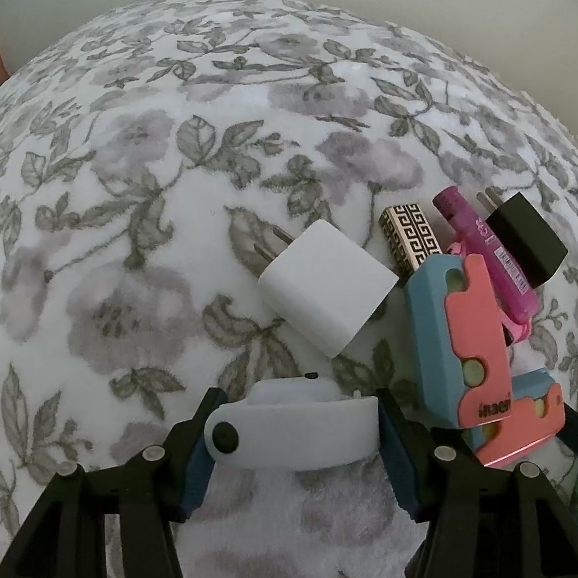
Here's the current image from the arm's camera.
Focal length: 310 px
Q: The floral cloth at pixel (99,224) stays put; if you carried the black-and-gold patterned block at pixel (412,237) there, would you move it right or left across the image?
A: left
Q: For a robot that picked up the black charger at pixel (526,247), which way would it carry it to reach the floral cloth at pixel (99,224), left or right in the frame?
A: left
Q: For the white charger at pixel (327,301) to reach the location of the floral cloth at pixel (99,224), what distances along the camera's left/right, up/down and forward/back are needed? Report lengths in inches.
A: 4.9 in left, 1.8 in up, 1.1 in forward
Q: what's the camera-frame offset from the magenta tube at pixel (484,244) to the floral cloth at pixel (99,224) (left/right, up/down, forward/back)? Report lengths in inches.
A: 8.1 in left, 0.6 in up, 0.5 in forward
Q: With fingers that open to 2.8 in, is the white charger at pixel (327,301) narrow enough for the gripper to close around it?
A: yes
